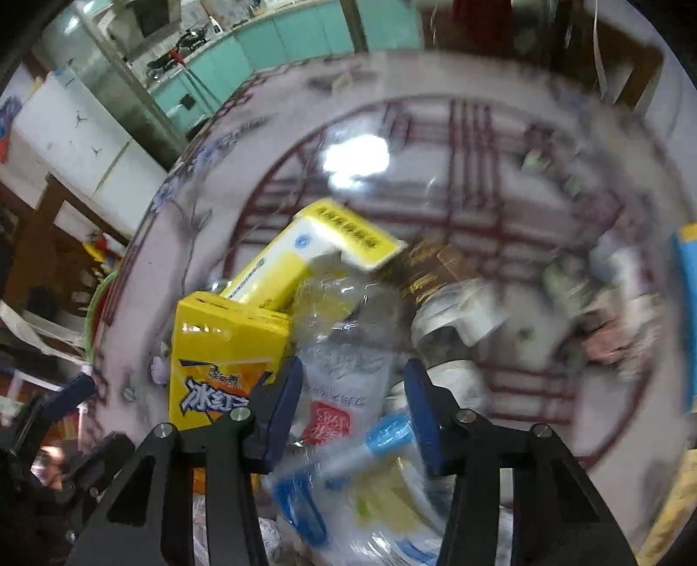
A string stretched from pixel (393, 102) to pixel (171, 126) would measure one hundred sixty-five centimetres.
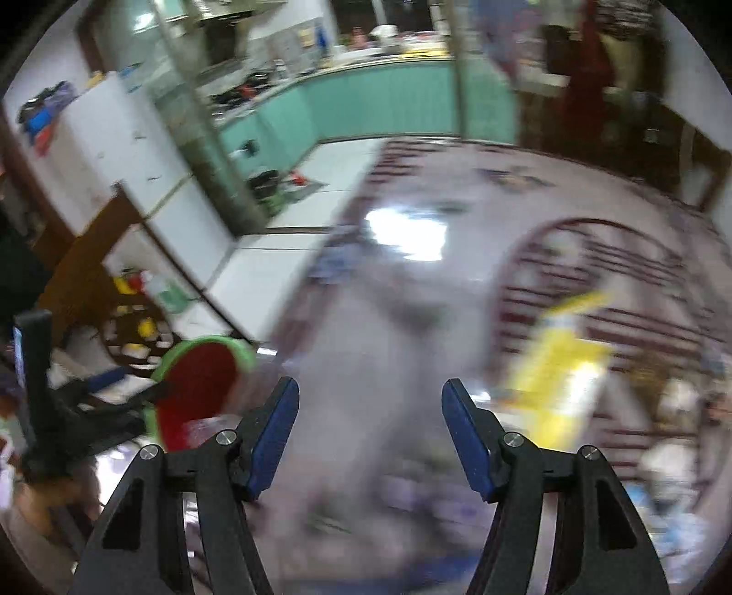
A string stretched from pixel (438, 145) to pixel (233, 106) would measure two hundred seven centimetres.
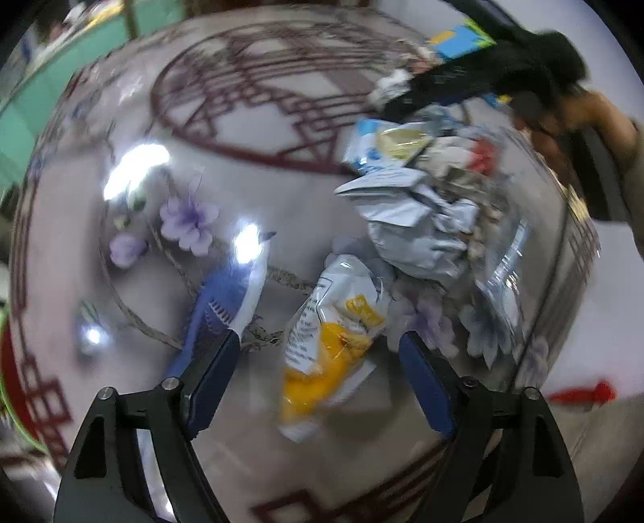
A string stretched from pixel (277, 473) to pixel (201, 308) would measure eleven centimetres.
